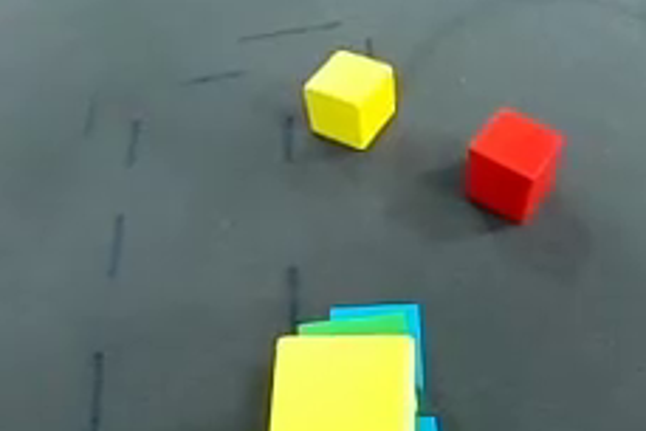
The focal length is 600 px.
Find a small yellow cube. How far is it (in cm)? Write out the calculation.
Location: (345, 392)
Edges: (272, 408), (413, 408)
Size in the image = 413 - 272 = 141 px
Real size ≈ 3.0 cm
Distance from the camera = focal length × real size / size in the image = 600 × 3.0 / 141 = 12.8 cm
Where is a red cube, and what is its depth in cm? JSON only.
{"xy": [514, 156], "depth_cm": 22.8}
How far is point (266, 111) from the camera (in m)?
0.296
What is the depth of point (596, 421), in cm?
20.4
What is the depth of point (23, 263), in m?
0.263
